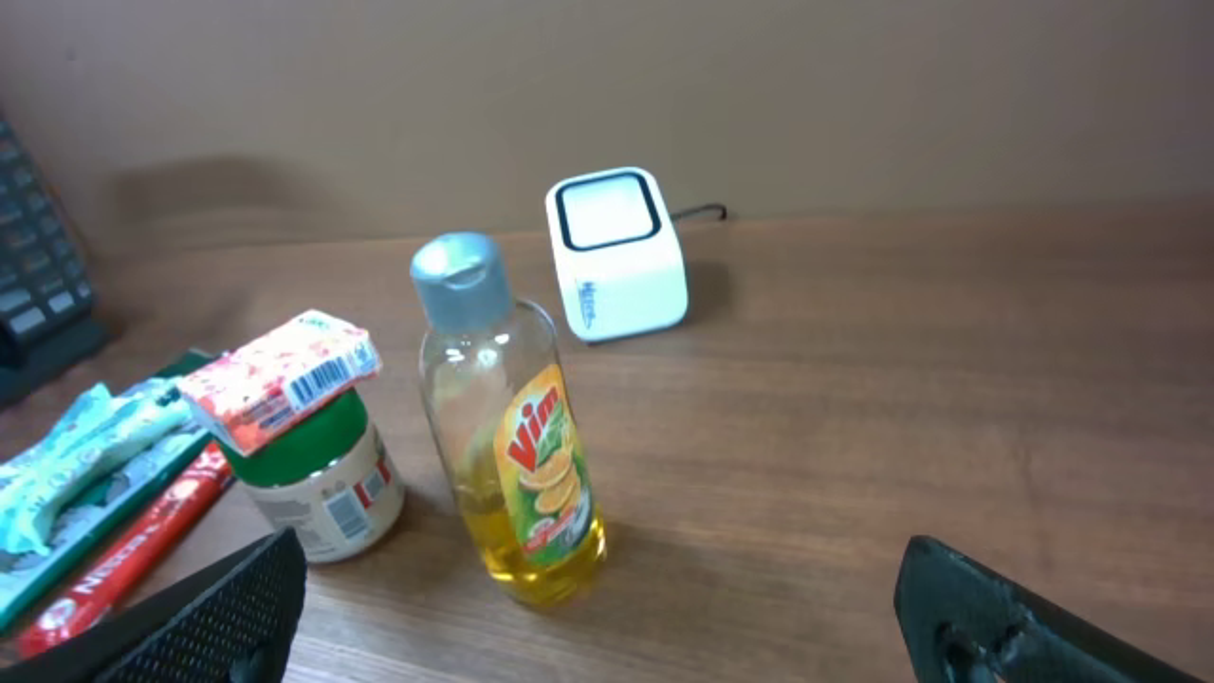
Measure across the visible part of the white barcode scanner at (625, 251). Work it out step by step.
Real span ≈ 8.7 cm
Endpoints: (556, 265), (677, 241)
Apparent span = √((677 - 556)² + (265 - 241)²) = 123 px
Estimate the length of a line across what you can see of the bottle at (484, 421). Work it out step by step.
Real span ≈ 5.2 cm
Endpoints: (435, 434), (568, 402)
Apparent span = √((568 - 435)² + (434 - 402)²) = 137 px
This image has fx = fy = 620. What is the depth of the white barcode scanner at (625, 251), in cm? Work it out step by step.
Depth = focal length · real span / apparent span = 620 · 8.7 / 123 = 43.9 cm
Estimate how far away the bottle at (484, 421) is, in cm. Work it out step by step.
Depth = focal length · real span / apparent span = 620 · 5.2 / 137 = 23.5 cm
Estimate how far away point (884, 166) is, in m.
0.54
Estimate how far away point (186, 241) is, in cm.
84.0
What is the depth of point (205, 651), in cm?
7.3
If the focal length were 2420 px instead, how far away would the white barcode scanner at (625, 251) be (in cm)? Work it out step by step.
Depth = focal length · real span / apparent span = 2420 · 8.7 / 123 = 171.2 cm
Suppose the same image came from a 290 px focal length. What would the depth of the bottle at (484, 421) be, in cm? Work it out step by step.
Depth = focal length · real span / apparent span = 290 · 5.2 / 137 = 11.0 cm
